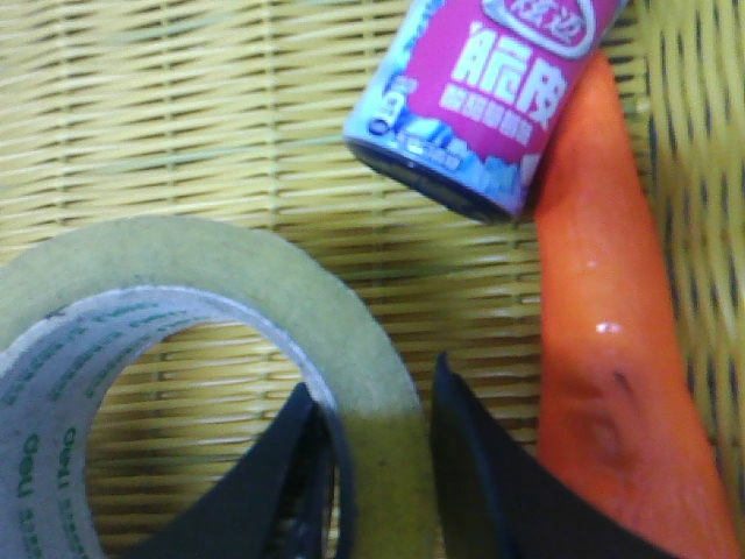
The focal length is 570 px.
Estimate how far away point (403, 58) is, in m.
0.134
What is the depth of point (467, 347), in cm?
16.0
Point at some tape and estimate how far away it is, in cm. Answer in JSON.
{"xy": [234, 281], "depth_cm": 9.8}
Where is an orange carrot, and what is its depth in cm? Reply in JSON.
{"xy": [605, 351], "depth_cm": 12.2}
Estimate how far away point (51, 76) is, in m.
0.193
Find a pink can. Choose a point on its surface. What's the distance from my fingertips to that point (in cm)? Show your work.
Where the fingertips would meet: at (383, 423), depth ~ 11.7 cm
Pink can: at (489, 94), depth ~ 12.4 cm
Ahead = object depth - fingertip depth = 12.4 - 11.7 = 0.7 cm
Right of the fingertips ~ 2.3 cm
Down from the fingertips ~ -6.9 cm
Distance = sqrt(ahead**2 + right**2 + down**2) = sqrt(0.7**2 + 2.3**2 + (-6.9)**2) = 7.3 cm
